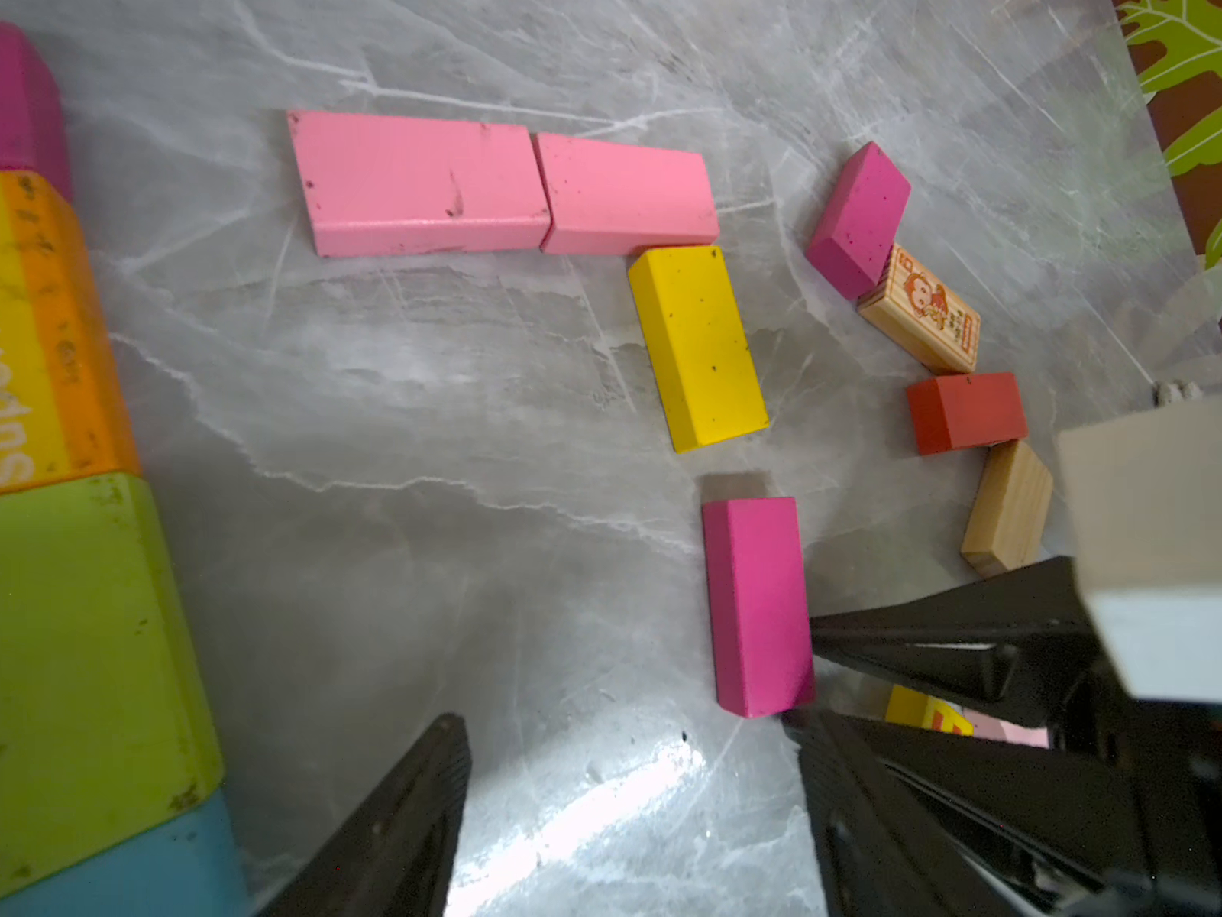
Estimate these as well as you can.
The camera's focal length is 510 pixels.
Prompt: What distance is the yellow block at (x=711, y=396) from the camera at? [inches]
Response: 6.4 inches

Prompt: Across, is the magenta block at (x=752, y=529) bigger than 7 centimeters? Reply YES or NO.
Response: NO

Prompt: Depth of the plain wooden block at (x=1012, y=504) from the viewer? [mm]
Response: 227 millimeters

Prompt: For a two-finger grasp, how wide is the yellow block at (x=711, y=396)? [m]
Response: 0.033 meters

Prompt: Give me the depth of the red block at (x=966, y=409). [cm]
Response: 22.2 centimeters

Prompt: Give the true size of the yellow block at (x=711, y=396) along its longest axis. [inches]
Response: 2.3 inches

